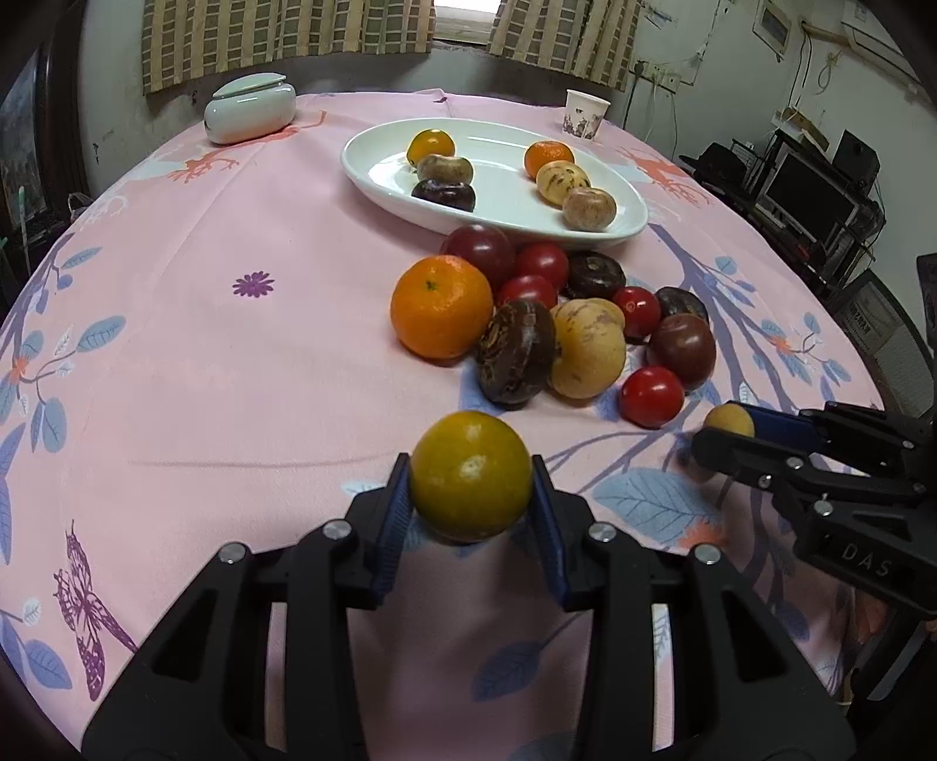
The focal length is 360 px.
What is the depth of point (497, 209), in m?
0.25
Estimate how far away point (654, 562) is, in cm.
6.9
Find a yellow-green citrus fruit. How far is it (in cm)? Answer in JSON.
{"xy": [470, 476], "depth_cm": 9.4}
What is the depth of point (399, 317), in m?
0.14
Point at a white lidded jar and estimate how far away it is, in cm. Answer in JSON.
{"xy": [250, 107], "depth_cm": 30.2}
